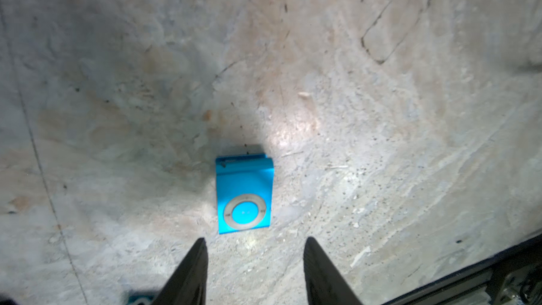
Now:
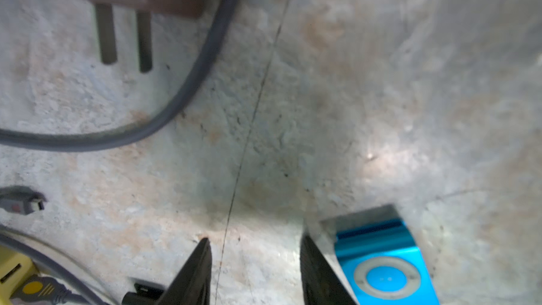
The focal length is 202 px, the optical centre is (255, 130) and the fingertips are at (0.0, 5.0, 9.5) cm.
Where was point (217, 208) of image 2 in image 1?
[19, 156]
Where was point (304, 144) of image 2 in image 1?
[78, 48]
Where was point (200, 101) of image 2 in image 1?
out of view
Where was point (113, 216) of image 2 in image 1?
out of view
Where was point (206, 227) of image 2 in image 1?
[17, 187]
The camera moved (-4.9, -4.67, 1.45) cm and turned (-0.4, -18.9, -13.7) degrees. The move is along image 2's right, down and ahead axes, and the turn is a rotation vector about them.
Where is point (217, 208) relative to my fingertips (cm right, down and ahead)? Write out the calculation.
In image 1: (19, 156)
Lens distortion: small
Corrected for the turn = (19, 156) rotated by (0.4, 18.9, 13.7) degrees = (136, 112)
Shift in y = 112 - 208 = -96 px
Pixels from centre = 112 - 130 = -18 px
Depth = (focal length * move down - pixels from centre * move ahead) / shift = (202 * (-4.67) - (-18) * 1.45) / (-96) = (-943.34 - (-26.1)) / (-96) = -917.24 / (-96) = 9.6 cm
Right of the camera ≈ -1.8 cm
Down from the camera ≈ 3.4 cm
Offset = (right, down, depth) - fingertips = (-1.8, 3.4, 9.6) - (0.0, 5.0, 9.5) = (-1.8, -1.6, 0.1) cm
Between the fingers? maybe
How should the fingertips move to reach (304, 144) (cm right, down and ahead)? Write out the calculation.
In image 1: (78, 48)
Lens distortion: small
Corrected for the turn = (78, 48) rotated by (0.4, 18.9, 13.7) degrees = (190, 35)
Shift in x = 190 - 304 = -114 px
Pixels from centre = 190 - 255 = -65 px
Depth = (focal length * move right - pixels from centre * move ahead) / shift = (202 * (-4.9) - (-65) * 1.45) / (-114) = (-989.8 - (-94.25)) / (-114) = -895.55 / (-114) = 7.9 cm
Right of the camera = (x - centre x) * depth / focal length = (304 - 255) * 7.9 / 202 = 1.9 cm
Down from the camera = (y - centre y) * depth / focal length = (144 - 130) * 7.9 / 202 = 0.5 cm
Offset = (right, down, depth) - fingertips = (1.9, 0.5, 7.9) - (0.0, 5.0, 9.5) = (1.9, -4.5, -1.6) cm
Between the fingers? no
